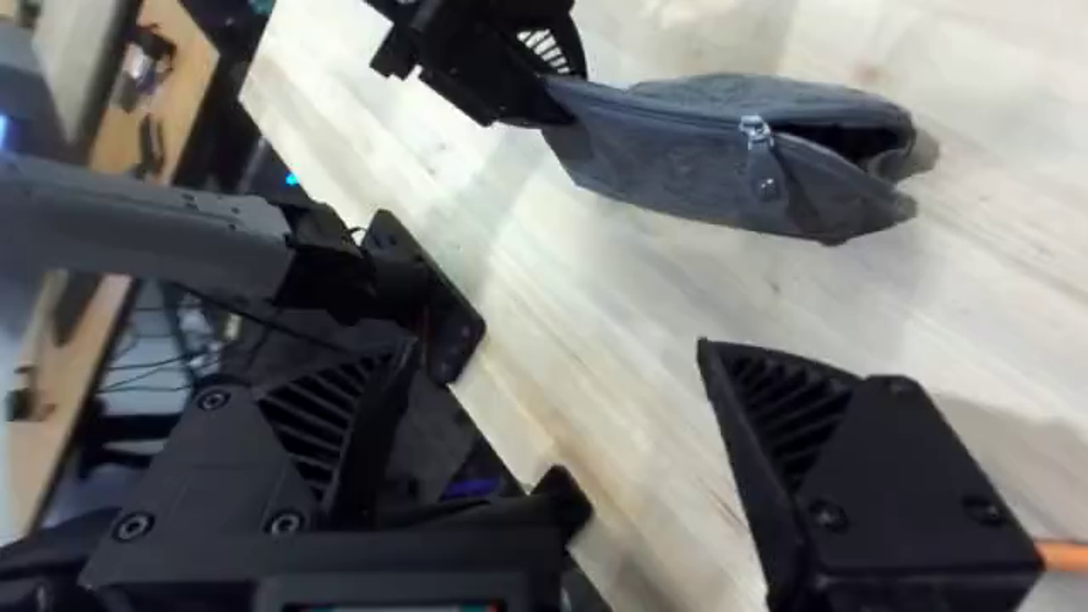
The real-world width of the grey bag is close to 8.3 cm.
At full length, the grey bag measures close to 19.3 cm.
The grey bag lies at roughly 30.0 cm from the camera.
